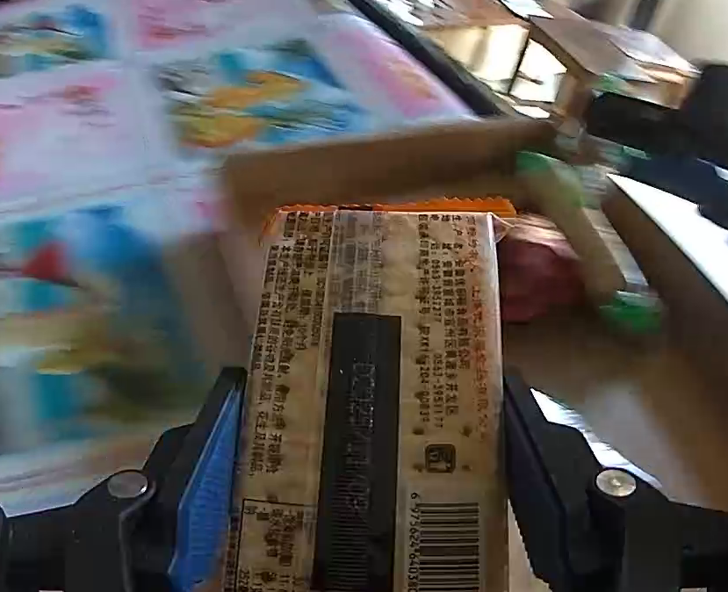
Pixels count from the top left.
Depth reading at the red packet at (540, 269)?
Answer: The red packet at (540, 269) sits about 22.5 cm away.
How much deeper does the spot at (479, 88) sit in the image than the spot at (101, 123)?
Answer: Close to 9.9 cm.
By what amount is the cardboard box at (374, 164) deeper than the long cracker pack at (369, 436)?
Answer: It's 16.7 cm deeper.
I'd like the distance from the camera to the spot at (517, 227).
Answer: Roughly 23.6 cm from the viewpoint.
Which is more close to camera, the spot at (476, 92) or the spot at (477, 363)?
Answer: The nearer one is the spot at (477, 363).
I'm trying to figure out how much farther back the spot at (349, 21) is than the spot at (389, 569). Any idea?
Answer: Roughly 31.9 cm.
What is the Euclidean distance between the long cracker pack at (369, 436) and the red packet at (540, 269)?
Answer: It comes to 14.7 cm.
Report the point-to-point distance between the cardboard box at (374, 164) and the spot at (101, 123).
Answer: Estimated: 17.4 cm.
